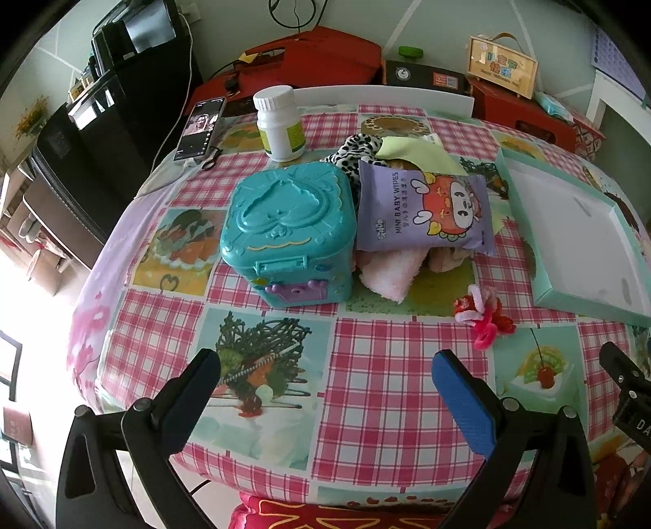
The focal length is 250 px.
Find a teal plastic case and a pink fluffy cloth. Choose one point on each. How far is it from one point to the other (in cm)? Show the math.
Teal plastic case: at (289, 227), depth ≈ 13.2 cm
Pink fluffy cloth: at (389, 274), depth ≈ 16.5 cm
Offset in the image plane ≈ 6.7 cm
Depth offset = 16.5 - 13.2 = 3.3 cm
Distance = √(offset in the image plane² + depth offset²) = √(6.7² + 3.3²) = 7.5 cm
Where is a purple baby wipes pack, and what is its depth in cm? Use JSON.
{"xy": [423, 210], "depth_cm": 14.6}
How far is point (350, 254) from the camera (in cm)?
14.6
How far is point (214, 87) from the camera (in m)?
0.475
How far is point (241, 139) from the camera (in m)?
0.374
